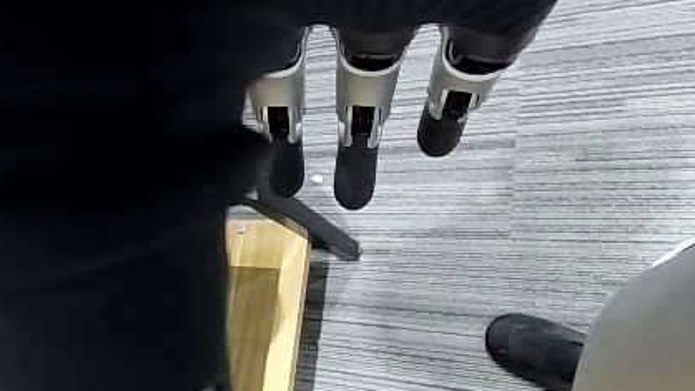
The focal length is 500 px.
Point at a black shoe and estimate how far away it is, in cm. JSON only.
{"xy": [536, 351], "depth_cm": 50.8}
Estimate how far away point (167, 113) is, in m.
0.048
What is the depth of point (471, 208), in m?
0.595
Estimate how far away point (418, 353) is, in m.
0.578
